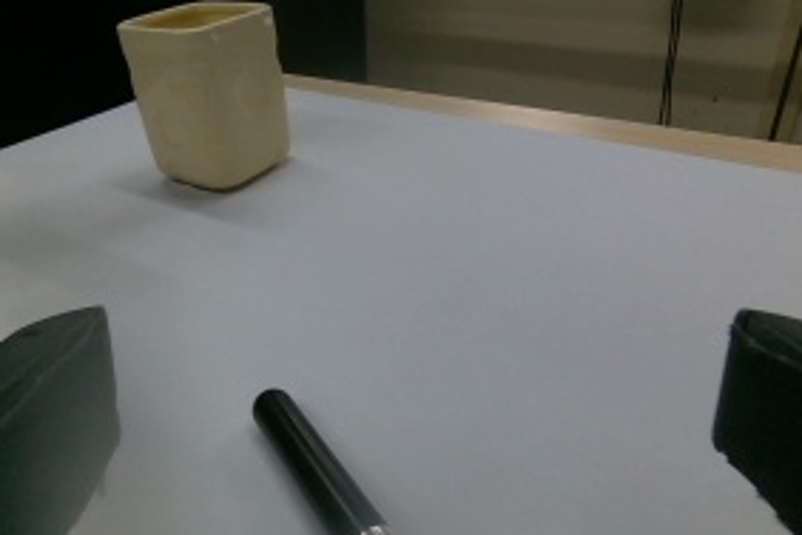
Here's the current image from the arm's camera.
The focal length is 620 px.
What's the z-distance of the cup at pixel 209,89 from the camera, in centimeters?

38.5 centimeters

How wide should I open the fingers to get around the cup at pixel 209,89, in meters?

0.101 meters

